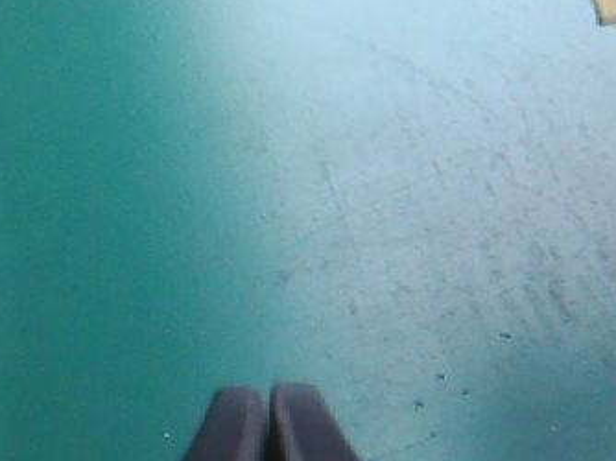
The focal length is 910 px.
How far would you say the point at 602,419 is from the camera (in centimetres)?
34.1

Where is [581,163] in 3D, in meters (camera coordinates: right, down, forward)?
(0.124, -0.031, 0.422)

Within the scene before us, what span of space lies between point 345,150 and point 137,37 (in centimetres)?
14.9

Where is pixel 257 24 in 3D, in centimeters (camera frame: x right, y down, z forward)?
(-2.8, -11.5, 50.4)

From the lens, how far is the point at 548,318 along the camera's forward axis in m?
0.370

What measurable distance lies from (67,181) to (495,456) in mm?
233

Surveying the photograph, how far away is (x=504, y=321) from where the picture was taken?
370 millimetres

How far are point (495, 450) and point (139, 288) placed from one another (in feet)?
0.524

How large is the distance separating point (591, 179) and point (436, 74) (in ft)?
0.321

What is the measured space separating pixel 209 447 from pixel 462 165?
1.122 ft

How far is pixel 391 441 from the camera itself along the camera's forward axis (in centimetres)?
33.9

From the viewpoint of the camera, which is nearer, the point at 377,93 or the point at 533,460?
the point at 533,460

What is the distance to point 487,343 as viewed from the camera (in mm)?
363

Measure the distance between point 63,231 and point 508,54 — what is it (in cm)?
24.1

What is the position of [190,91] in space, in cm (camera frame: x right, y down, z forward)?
(-6.1, -7.3, 47.1)

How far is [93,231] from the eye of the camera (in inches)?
16.27

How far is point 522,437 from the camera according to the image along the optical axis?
0.337 metres

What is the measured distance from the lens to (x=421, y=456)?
1.097ft

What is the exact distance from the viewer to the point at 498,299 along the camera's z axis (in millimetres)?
377

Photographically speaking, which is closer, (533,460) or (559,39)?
(533,460)
